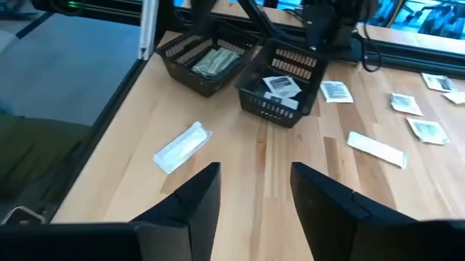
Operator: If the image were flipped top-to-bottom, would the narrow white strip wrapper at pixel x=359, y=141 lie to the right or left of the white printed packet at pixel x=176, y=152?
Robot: Right.
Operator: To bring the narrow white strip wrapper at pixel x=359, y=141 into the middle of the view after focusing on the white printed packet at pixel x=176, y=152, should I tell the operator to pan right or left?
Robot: Right.
